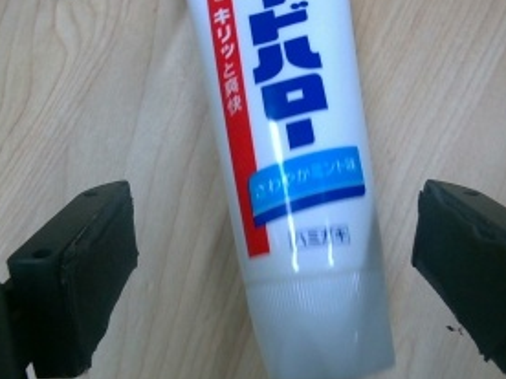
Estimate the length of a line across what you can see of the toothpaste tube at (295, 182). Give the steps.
Physical span: about 4.1 cm
Edges: (228, 192), (371, 171)
Apparent span = sqrt((371 - 228)^2 + (192 - 171)^2) = 145 px
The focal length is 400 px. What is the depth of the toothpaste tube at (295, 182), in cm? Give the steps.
Depth = focal length * physical span / apparent span = 400 * 4.1 / 145 = 11.3 cm
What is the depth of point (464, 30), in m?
0.137
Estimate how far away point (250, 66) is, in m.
0.112
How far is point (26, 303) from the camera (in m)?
0.069
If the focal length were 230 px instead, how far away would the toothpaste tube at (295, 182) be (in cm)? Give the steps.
Depth = focal length * physical span / apparent span = 230 * 4.1 / 145 = 6.5 cm
